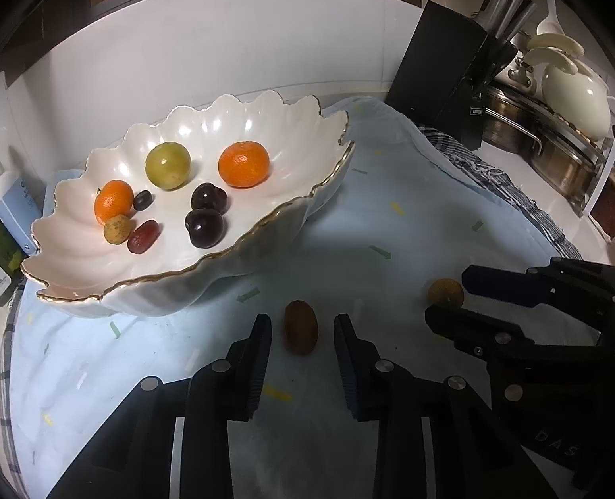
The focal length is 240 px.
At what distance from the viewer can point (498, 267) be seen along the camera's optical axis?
0.15m

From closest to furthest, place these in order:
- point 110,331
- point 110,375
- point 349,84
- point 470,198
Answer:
point 110,375 → point 110,331 → point 470,198 → point 349,84

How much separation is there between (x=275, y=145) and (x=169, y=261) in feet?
0.49

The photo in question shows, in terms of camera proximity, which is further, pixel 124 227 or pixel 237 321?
pixel 124 227

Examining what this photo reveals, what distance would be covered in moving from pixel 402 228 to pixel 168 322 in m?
0.18

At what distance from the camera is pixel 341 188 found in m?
0.21

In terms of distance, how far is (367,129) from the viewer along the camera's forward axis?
0.966 feet

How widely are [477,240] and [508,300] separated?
0.08 metres

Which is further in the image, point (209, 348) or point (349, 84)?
point (349, 84)

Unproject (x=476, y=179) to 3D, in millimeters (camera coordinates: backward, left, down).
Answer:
(-243, -211, -89)

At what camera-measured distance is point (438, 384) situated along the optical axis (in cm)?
6.6

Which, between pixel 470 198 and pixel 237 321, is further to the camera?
pixel 470 198

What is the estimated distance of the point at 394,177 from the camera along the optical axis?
0.23m

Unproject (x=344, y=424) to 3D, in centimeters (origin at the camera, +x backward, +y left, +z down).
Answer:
(-9.4, -1.8, 8.3)

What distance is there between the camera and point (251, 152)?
191 millimetres

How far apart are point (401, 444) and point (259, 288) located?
0.12m

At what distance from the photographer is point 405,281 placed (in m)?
0.15

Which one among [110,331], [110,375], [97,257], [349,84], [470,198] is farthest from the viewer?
[349,84]

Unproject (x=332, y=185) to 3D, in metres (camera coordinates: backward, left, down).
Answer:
(-0.124, -0.013, -0.034)

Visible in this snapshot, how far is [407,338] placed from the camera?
12.2 cm

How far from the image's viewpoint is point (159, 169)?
0.622ft

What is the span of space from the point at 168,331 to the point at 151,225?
90 millimetres

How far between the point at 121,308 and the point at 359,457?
12.6cm
